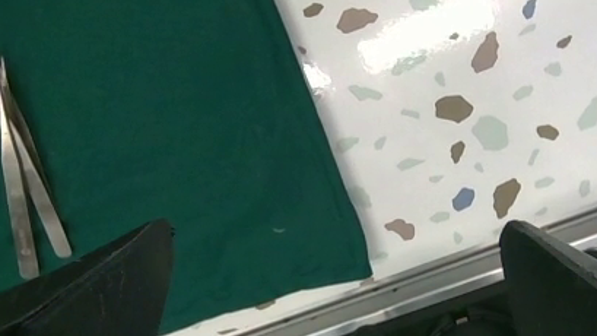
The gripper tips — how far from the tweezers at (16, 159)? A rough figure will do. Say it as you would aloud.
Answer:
twenty-four centimetres
